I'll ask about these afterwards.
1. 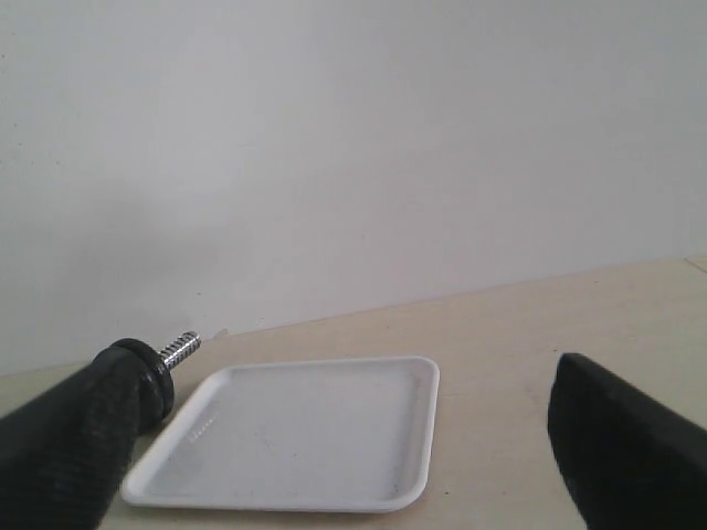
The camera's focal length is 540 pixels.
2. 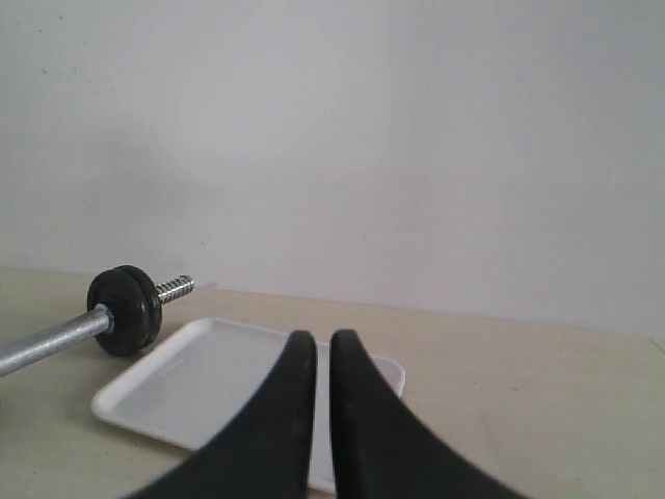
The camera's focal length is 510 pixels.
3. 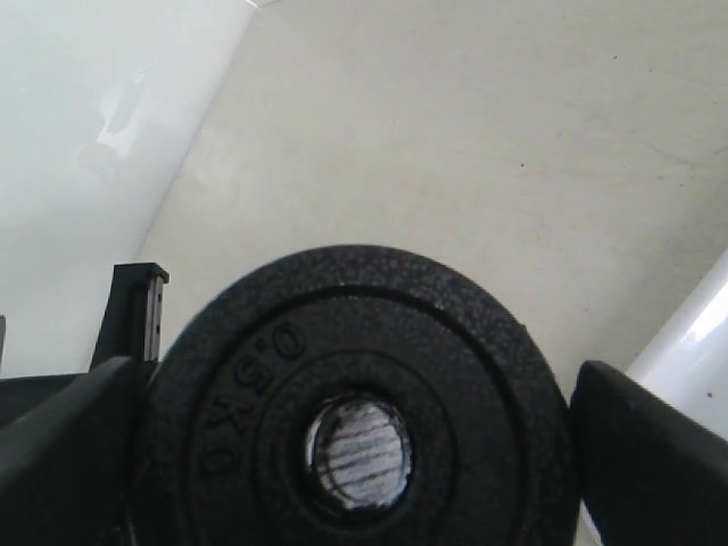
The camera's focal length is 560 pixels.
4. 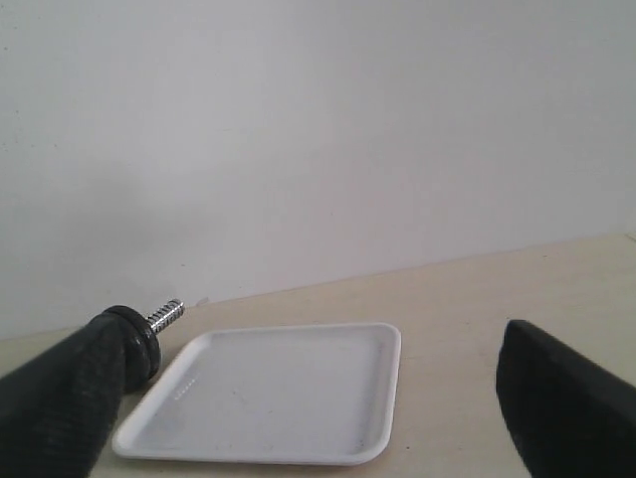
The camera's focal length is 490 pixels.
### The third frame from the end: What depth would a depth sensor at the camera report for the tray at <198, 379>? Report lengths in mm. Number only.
520

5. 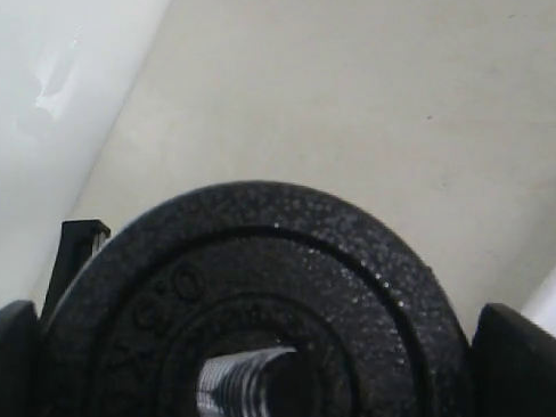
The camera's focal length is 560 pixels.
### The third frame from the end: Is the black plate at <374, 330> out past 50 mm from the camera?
yes

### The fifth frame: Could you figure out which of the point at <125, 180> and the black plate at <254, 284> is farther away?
point at <125, 180>

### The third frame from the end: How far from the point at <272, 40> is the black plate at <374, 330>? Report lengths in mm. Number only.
757

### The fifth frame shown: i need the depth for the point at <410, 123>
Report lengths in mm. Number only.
335

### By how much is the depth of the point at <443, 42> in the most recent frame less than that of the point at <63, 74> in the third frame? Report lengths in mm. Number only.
382

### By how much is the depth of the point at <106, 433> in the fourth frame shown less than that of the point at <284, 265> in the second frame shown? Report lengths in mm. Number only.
591

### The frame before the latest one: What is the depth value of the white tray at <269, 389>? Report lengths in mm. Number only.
514

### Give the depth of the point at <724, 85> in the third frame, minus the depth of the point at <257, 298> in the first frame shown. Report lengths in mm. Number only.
-477

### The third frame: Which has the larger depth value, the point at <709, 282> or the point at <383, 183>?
point at <383, 183>

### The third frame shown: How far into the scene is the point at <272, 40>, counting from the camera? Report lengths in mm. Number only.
775

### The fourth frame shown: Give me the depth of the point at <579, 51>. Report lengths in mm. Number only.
591

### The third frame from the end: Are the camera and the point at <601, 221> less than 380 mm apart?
yes

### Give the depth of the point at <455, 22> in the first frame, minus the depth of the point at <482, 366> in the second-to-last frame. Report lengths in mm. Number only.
112

